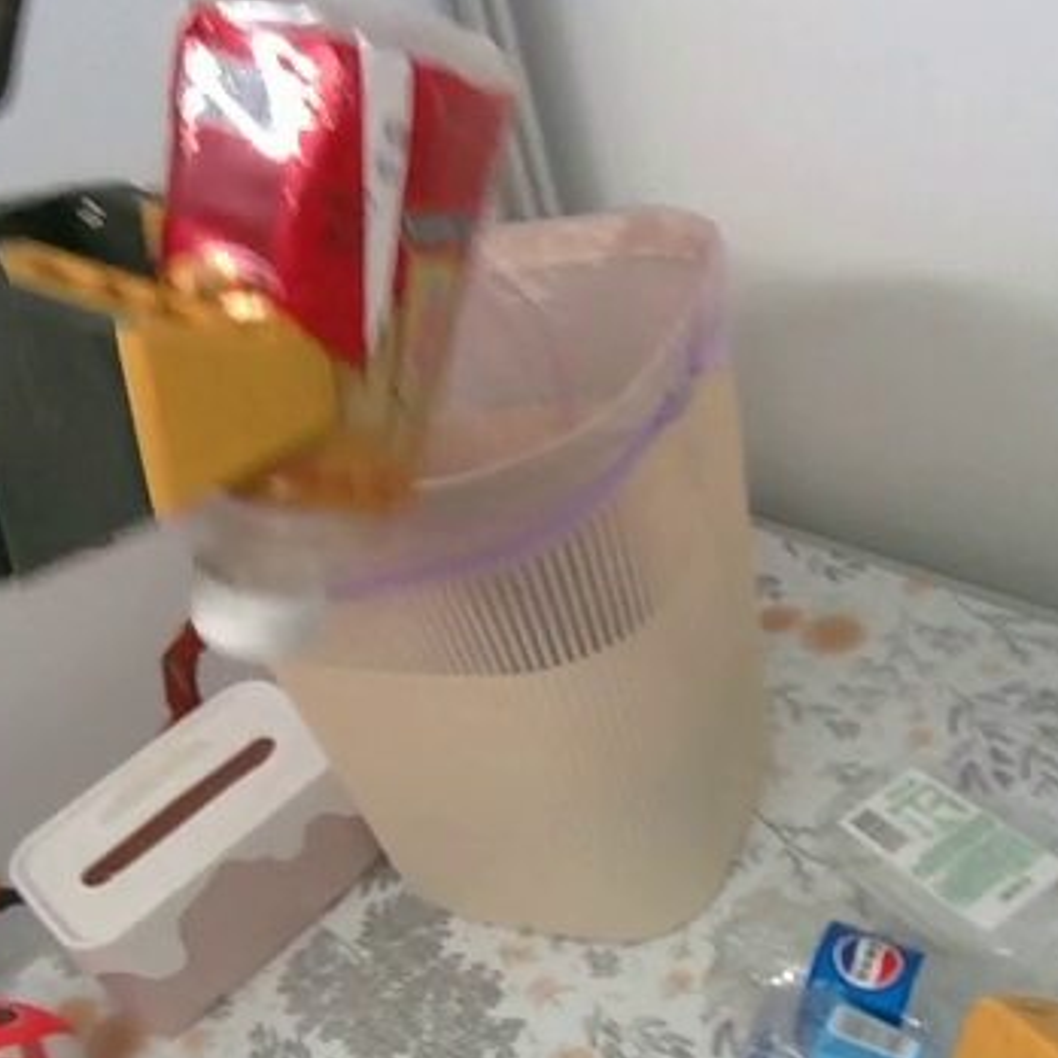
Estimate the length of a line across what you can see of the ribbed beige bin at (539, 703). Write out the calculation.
Physical span ≈ 34.8 cm
Edges: (481, 280), (549, 930)
Span in pixels = √((549 - 481)² + (930 - 280)²) = 654 px
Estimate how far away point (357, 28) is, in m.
0.208
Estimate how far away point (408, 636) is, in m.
0.498
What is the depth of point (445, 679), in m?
0.511
